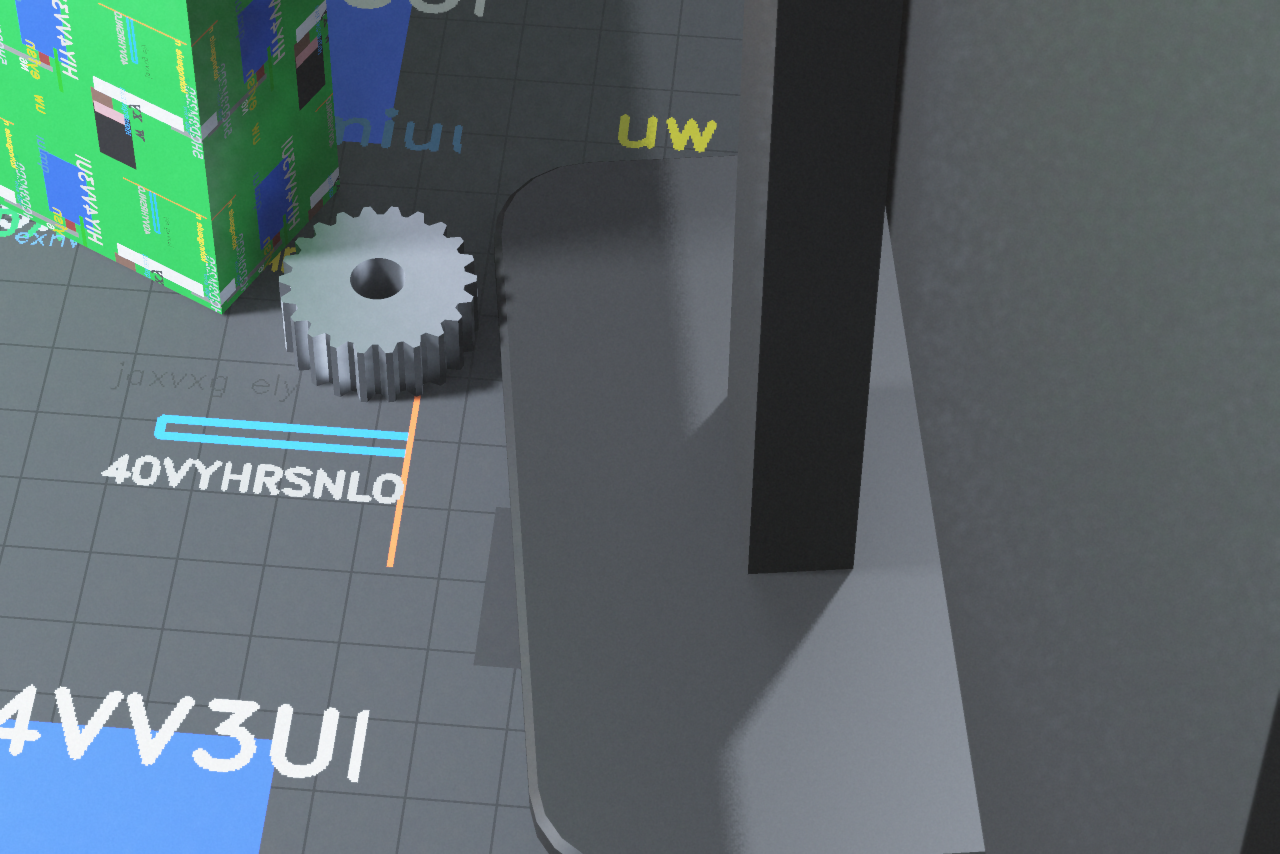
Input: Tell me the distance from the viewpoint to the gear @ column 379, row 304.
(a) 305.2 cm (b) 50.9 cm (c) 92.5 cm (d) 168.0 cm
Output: c
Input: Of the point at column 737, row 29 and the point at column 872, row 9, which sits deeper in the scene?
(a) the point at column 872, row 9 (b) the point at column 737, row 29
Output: b
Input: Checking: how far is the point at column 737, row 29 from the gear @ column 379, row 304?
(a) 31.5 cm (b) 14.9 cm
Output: b
